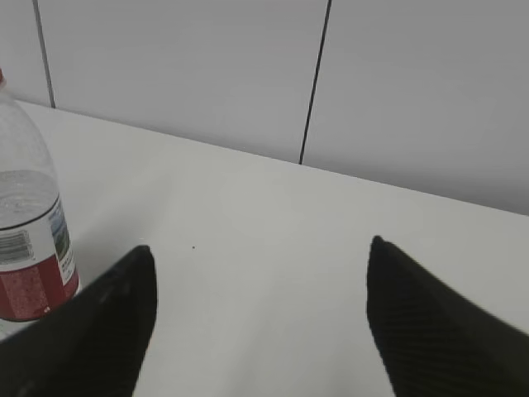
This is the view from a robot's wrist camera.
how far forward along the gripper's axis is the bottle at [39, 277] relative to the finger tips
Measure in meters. 0.132 m
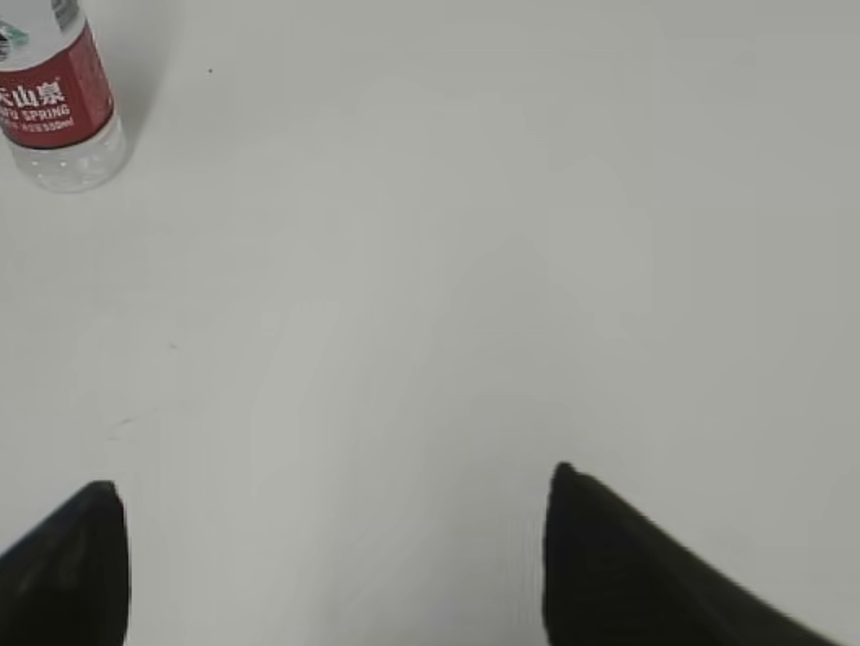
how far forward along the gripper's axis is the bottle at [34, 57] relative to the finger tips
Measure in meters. 0.307 m
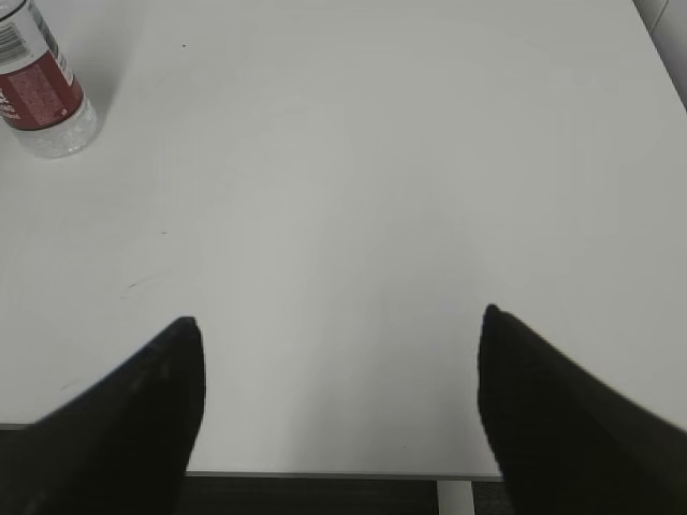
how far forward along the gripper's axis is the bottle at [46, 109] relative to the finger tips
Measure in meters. 0.304 m
